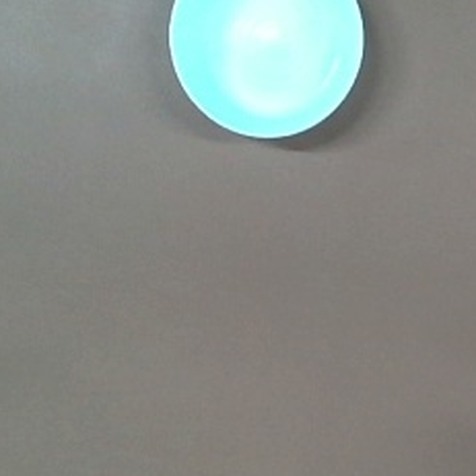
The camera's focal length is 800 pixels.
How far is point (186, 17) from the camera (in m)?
0.50
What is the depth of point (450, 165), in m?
0.55
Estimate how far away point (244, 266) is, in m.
0.56
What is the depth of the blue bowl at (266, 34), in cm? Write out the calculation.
True span: about 12.4 cm
Edges: (167, 38), (365, 38)
Span in pixels = 365 - 167 = 198 px
Distance = focal length * true span / span in pixels = 800 * 12.4 / 198 = 50.1 cm
